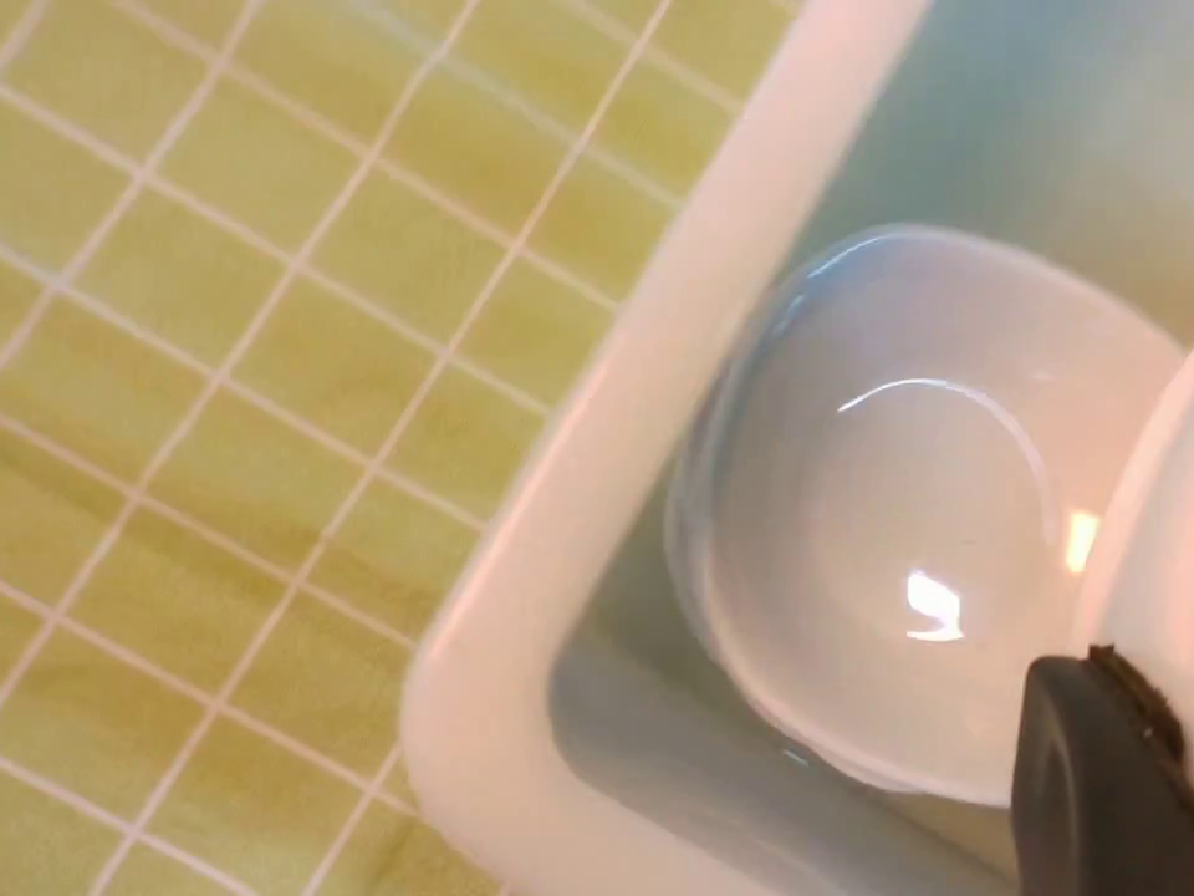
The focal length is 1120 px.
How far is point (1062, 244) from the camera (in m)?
0.367
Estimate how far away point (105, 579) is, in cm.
30.5
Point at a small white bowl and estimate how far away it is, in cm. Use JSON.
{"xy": [925, 412], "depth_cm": 28.0}
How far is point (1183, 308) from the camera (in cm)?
37.4
